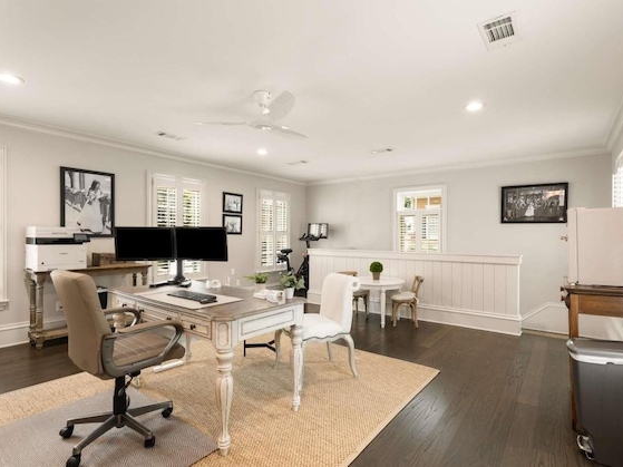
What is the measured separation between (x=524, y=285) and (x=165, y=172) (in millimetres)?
6068

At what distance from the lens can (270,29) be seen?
2142 millimetres

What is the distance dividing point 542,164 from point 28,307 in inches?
292

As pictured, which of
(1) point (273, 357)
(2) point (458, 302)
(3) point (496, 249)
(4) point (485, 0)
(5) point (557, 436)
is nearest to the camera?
(4) point (485, 0)

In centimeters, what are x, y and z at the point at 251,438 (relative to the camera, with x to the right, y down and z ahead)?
(-38, 130, 217)

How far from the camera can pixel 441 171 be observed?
6.33m

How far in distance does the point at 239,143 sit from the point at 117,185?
1.80 m

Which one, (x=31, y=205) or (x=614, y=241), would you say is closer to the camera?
(x=614, y=241)

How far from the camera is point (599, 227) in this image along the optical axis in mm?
2203

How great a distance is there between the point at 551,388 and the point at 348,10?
3333 millimetres

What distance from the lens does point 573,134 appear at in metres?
4.28

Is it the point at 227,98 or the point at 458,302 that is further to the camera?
the point at 458,302

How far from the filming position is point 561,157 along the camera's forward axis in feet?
17.1

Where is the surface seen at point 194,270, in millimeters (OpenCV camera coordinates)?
(-1934, 609, 5659)

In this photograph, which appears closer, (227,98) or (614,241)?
(614,241)

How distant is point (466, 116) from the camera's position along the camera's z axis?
365 centimetres

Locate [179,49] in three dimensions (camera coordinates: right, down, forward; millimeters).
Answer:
(-921, -1291, 2399)

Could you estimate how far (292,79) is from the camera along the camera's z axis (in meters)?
2.82

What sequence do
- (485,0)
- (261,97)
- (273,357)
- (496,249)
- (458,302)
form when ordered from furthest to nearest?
(496,249)
(458,302)
(273,357)
(261,97)
(485,0)

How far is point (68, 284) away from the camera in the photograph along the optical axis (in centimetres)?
198

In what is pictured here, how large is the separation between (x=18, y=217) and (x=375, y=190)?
5.79m

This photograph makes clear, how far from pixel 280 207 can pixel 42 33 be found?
5.45 metres

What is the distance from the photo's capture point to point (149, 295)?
8.60 feet
